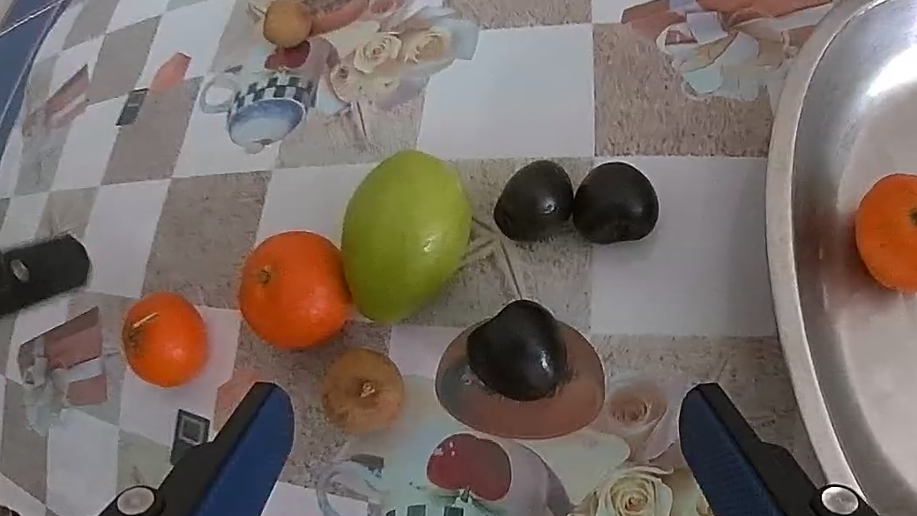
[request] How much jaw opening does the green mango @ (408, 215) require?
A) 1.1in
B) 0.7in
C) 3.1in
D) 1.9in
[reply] D) 1.9in
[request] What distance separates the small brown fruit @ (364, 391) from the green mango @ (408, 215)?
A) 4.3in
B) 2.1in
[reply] B) 2.1in
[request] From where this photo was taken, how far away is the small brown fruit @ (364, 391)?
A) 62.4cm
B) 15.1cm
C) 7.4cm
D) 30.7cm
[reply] B) 15.1cm
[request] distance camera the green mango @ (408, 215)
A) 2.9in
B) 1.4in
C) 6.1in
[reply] C) 6.1in
